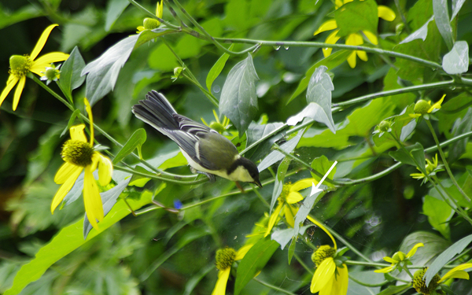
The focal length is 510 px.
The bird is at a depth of 50.0 centimeters.
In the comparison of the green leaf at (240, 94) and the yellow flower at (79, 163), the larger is the yellow flower.
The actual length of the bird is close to 14.6 centimeters.
